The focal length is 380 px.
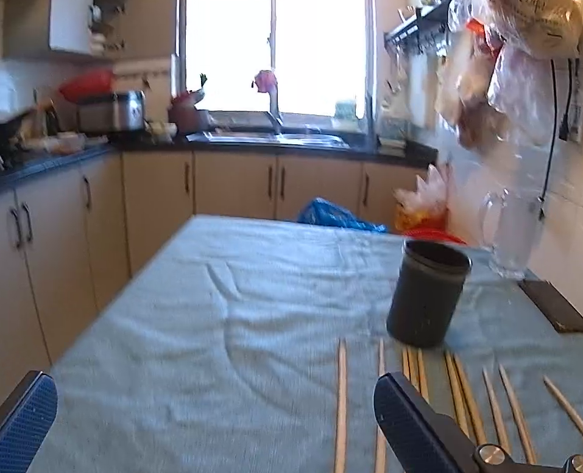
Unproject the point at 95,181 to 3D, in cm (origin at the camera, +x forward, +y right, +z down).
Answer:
(138.1, -79.5, -24.3)

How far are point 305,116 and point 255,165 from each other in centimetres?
71.7

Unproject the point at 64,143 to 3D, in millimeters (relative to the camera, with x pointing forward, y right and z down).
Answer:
(1262, -880, -391)

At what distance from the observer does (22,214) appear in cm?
92.5

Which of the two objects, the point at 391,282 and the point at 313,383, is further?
the point at 391,282

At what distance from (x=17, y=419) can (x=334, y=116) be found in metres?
2.20

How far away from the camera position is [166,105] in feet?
6.67

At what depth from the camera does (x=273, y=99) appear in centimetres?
203.0

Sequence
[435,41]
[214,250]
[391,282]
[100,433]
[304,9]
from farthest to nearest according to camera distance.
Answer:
[304,9], [435,41], [214,250], [391,282], [100,433]

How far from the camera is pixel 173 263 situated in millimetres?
534

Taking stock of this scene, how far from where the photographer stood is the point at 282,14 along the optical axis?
1.98 meters

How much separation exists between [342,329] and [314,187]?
4.168 ft

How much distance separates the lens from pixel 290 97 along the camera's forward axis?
2137mm

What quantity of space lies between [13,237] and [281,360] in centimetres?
97.4

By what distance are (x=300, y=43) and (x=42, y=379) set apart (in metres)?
2.30

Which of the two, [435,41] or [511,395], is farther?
[435,41]

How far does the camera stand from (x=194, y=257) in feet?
1.85

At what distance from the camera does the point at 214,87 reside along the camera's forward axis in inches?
83.84

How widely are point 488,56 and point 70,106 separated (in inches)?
79.43

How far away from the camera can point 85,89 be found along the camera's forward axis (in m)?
1.71

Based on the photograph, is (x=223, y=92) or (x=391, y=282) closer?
(x=391, y=282)

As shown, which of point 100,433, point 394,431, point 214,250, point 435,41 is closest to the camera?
point 394,431

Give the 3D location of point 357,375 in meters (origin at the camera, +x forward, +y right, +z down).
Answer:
(0.342, 0.068, 0.131)
